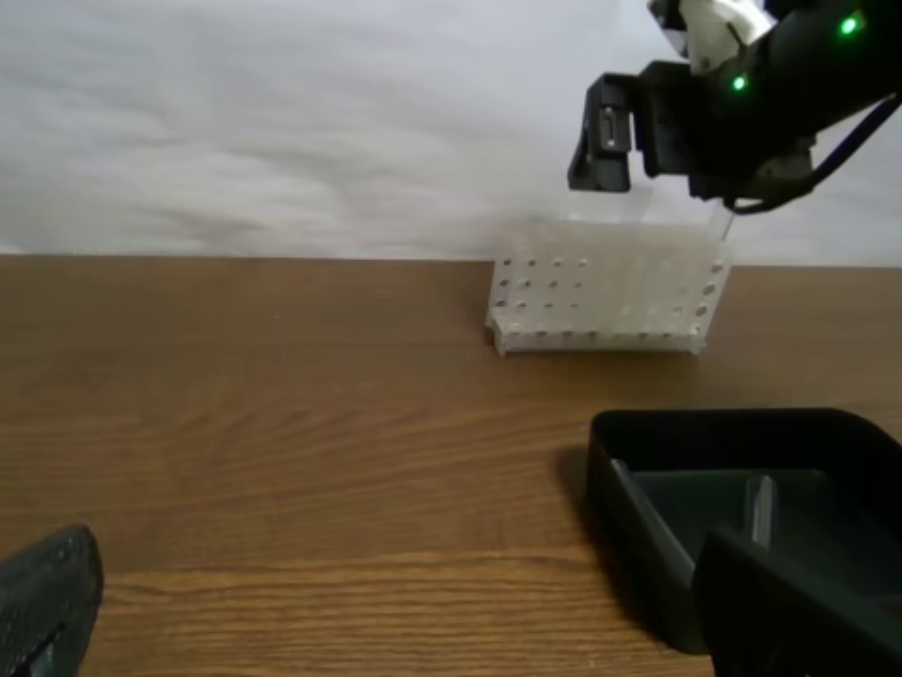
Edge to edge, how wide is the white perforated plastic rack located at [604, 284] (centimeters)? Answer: 10.1 centimeters
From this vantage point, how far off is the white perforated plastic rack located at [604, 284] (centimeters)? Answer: 47.6 centimeters
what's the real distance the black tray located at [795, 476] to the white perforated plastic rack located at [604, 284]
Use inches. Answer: 7.2 inches
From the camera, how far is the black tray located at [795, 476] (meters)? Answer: 0.381 meters
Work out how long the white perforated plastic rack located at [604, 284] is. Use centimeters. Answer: 18.6 centimeters
